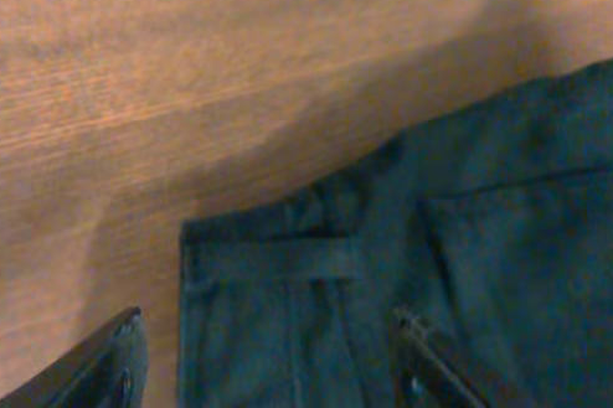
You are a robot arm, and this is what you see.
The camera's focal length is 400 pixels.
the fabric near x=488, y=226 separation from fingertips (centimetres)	13.6
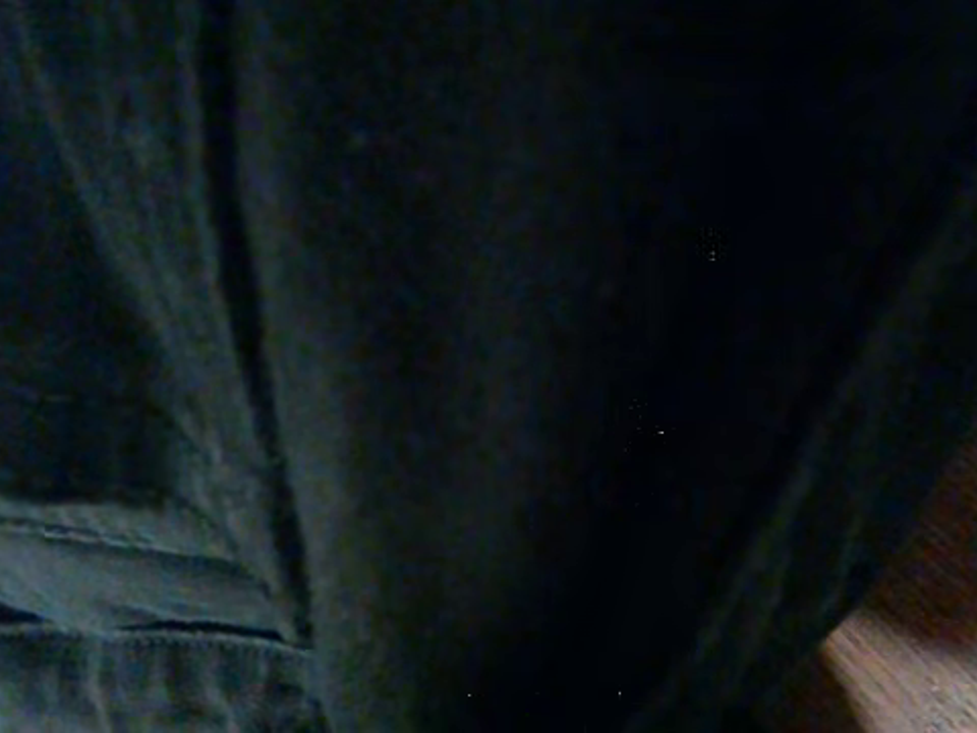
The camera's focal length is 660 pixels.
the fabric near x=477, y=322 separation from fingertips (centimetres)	4.3
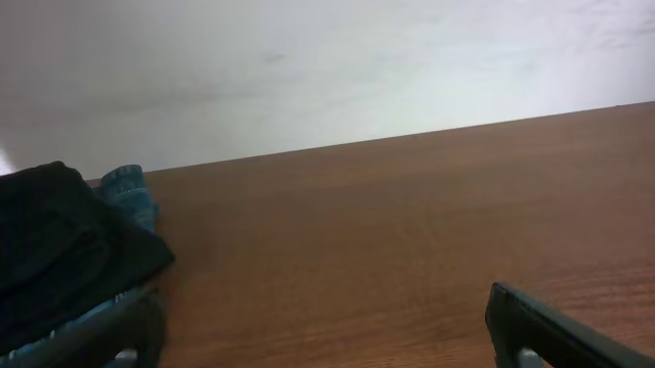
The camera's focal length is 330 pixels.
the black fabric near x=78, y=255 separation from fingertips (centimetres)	27.4
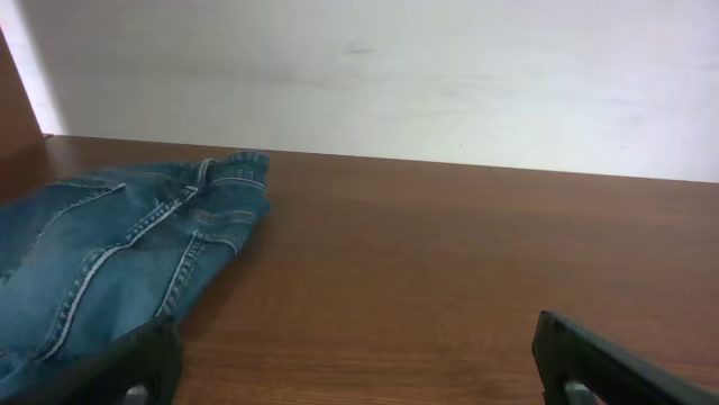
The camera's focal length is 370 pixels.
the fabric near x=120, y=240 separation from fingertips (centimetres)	27.2
